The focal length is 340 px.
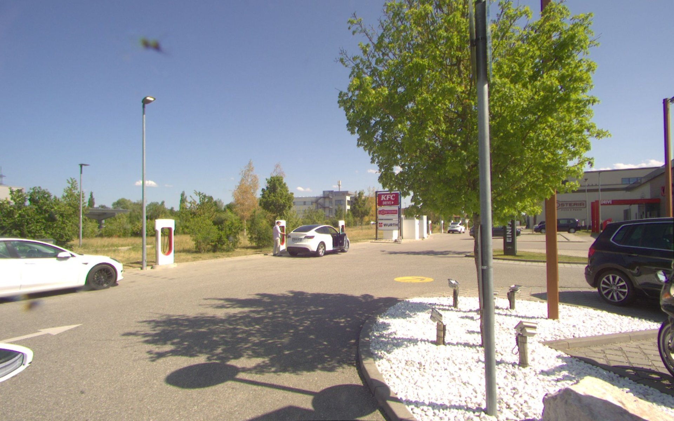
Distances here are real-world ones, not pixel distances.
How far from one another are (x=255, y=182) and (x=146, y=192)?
32092 millimetres

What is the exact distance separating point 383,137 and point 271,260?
43.8 feet

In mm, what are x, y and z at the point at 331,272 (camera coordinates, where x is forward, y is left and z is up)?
(11210, 182, -1742)

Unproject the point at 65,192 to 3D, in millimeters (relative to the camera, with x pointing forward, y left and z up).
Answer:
(35855, 28288, 2460)

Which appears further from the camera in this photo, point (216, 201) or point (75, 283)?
point (216, 201)

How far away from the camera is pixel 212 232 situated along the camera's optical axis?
17.9 meters

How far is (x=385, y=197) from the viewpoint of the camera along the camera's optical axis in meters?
30.9

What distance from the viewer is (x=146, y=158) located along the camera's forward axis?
513 inches

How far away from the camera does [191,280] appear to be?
399 inches

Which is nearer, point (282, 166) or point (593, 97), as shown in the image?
point (593, 97)

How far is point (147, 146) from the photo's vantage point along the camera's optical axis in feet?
42.8

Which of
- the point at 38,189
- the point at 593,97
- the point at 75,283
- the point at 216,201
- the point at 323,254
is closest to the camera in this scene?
the point at 593,97

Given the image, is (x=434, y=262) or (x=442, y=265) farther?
(x=434, y=262)

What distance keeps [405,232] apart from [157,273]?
24.7 m

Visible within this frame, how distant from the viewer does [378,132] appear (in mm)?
3564

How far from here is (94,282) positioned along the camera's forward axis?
9047mm

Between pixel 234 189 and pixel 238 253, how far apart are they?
2202 centimetres

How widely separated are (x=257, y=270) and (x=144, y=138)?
636cm

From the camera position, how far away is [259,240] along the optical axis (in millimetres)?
21335

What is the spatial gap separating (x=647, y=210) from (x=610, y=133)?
4248cm

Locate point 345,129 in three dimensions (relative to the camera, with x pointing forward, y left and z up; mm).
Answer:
(3814, -96, 932)

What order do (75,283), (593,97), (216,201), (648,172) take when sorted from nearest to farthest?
(593,97), (75,283), (216,201), (648,172)

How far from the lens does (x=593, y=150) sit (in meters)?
3.03
